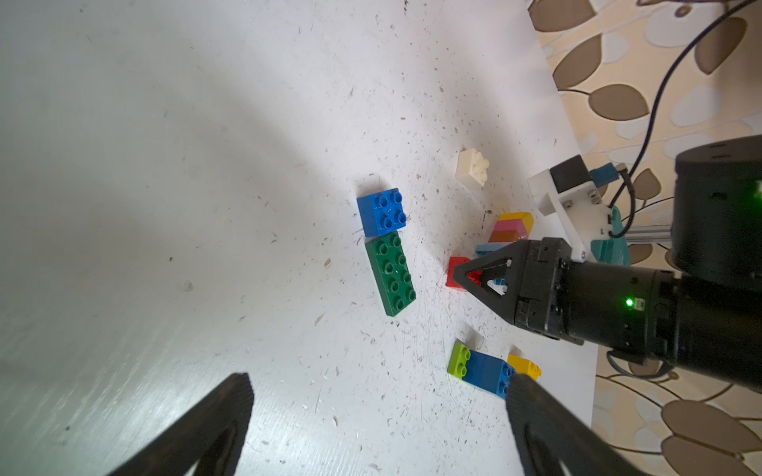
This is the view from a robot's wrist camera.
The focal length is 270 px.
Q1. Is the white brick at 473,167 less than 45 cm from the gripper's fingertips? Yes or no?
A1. Yes.

